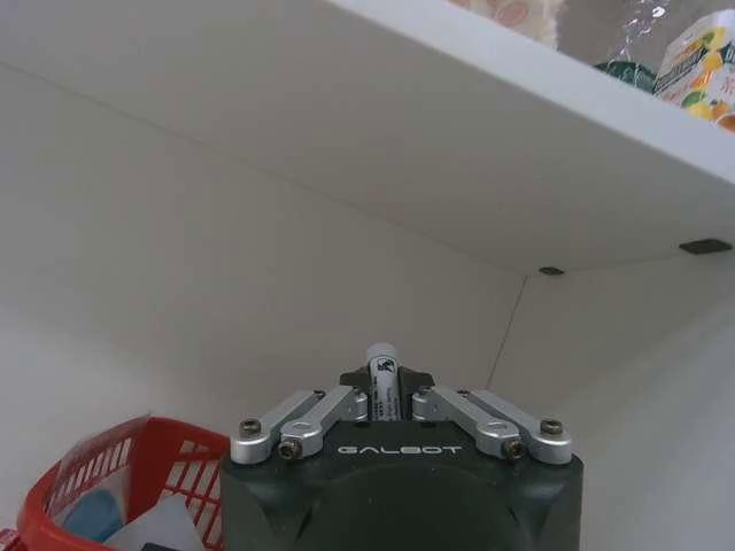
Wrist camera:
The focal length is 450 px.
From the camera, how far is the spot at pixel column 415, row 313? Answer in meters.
~0.384 m.
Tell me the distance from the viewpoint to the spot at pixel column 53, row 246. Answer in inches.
~13.9 in.
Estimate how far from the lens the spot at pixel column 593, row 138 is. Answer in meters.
~0.162 m.
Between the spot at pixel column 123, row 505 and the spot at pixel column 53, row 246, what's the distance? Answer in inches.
~8.1 in.
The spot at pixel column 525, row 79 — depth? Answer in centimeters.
~15.0 cm.
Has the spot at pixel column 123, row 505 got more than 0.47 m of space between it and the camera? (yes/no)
No.
